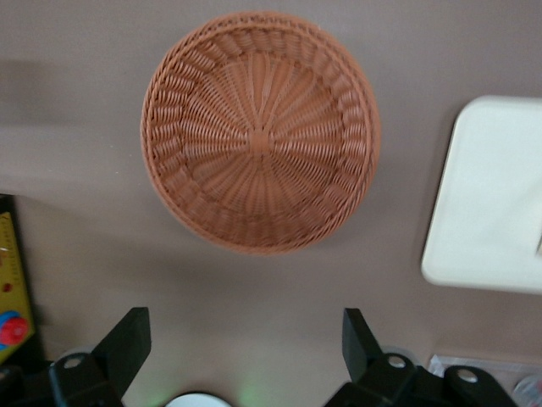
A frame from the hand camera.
Prompt: From the jaws, how far left or right is the tray @ x=490, y=195? Report lengths in inches. Don't use digits.
Response: right twelve inches

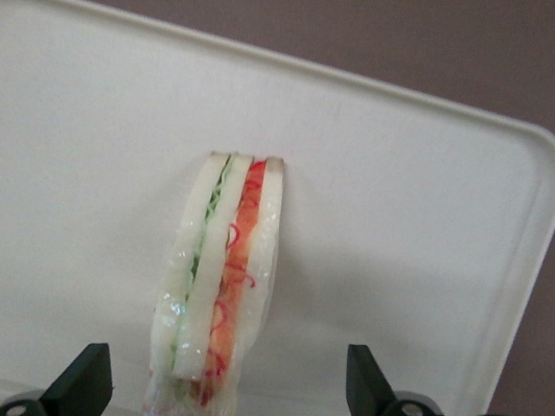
Prompt: From the jaws, how far left or right is the tray @ x=425, y=205? Report lengths in inches. Don't use digits.
Response: right five inches

